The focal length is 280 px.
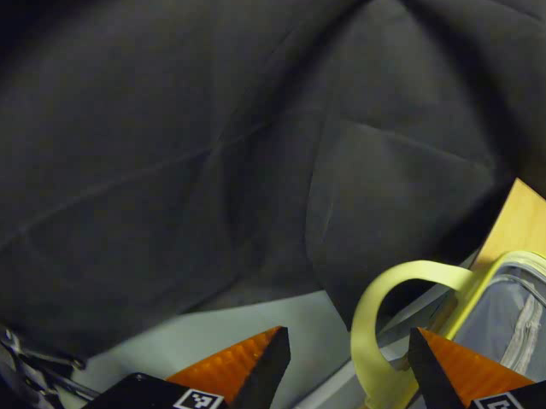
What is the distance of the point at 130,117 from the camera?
0.33 m

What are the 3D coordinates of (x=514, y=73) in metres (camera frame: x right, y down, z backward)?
(0.373, -0.271, -0.271)

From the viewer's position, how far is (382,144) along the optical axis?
47.3 centimetres

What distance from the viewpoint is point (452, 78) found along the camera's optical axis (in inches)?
13.95

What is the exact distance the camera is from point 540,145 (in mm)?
307

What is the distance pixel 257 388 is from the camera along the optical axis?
0.09 m

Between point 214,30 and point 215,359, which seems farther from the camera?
point 214,30

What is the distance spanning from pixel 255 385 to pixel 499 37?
0.55 metres

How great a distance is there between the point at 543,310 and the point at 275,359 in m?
0.30

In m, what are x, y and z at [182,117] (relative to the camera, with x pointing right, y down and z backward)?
(-0.139, -0.141, -0.369)

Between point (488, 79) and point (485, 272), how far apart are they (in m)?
0.40

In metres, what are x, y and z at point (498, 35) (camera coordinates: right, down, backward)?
(0.321, -0.330, -0.243)

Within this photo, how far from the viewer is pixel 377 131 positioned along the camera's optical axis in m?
0.46

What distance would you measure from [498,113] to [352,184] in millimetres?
333

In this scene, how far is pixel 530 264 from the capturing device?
18.2 centimetres

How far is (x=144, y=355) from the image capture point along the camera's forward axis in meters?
0.81

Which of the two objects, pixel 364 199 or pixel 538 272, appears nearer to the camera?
pixel 538 272

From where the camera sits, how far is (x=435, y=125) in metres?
0.42

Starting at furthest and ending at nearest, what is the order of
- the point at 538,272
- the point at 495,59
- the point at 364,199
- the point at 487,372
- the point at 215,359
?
1. the point at 364,199
2. the point at 495,59
3. the point at 538,272
4. the point at 215,359
5. the point at 487,372

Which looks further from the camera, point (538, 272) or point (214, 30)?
point (214, 30)

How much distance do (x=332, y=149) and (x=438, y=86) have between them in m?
0.24

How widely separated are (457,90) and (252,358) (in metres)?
0.52

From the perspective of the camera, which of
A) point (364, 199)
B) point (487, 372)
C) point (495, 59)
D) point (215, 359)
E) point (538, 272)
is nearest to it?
point (487, 372)
